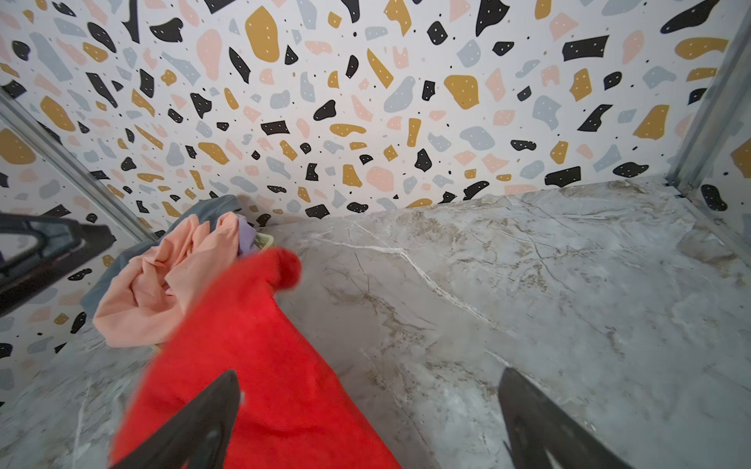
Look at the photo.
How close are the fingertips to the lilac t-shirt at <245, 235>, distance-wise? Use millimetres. 413 mm.
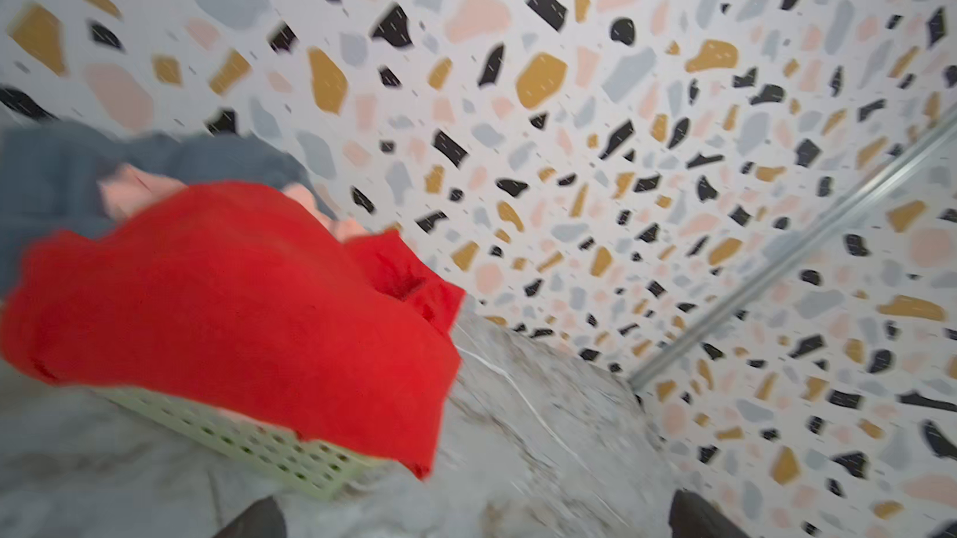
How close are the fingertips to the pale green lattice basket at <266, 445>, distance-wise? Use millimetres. 255 mm.
